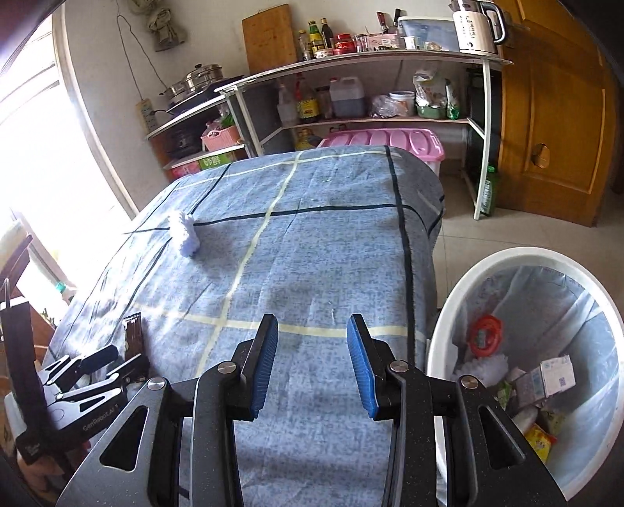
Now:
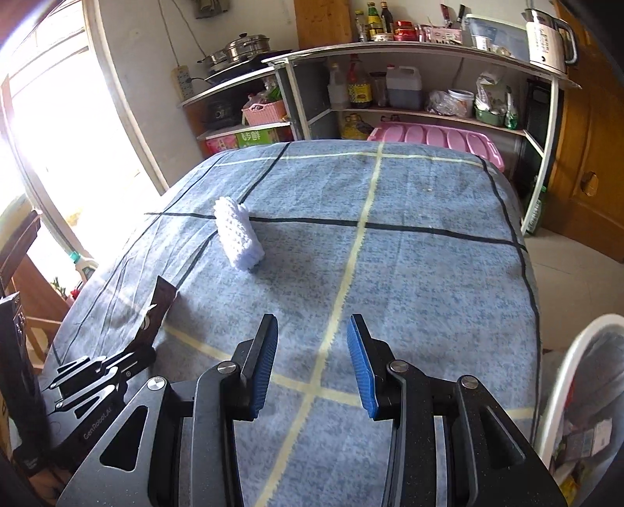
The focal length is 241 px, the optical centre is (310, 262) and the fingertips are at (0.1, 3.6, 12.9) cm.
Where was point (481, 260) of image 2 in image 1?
[356, 221]
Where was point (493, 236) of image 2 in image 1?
[376, 203]
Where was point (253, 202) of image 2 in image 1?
[198, 213]
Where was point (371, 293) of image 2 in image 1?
[264, 256]
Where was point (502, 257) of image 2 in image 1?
[379, 216]
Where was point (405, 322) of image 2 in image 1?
[283, 269]
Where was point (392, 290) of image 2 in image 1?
[279, 252]
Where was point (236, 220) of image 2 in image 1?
[183, 225]
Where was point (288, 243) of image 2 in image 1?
[217, 235]
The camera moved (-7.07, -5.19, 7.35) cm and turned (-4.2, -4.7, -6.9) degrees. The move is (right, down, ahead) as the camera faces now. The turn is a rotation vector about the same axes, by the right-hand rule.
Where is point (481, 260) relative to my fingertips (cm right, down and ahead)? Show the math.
Same point in image 1: (356, 221)
Lens distortion: too large to triangulate
Depth by eye ≈ 16.6 cm
Right of the camera ≈ 14.4 cm
Down from the camera ≈ -0.2 cm
From the fingertips = (right, down, depth) − fingertips = (14.4, -0.2, 16.6) − (0.1, 3.6, 12.9) = (14.3, -3.8, 3.7) cm
Between the fingers? no
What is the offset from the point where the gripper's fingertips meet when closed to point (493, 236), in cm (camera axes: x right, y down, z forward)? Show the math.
Same point in image 1: (376, 203)
Lens distortion: too large to triangulate
Depth by eye ≈ 17.9 cm
Right of the camera ≈ 17.5 cm
Down from the camera ≈ -2.5 cm
From the fingertips = (right, down, depth) − fingertips = (17.5, -2.5, 17.9) − (0.1, 3.6, 12.9) = (17.4, -6.1, 5.0) cm
Between the fingers? no
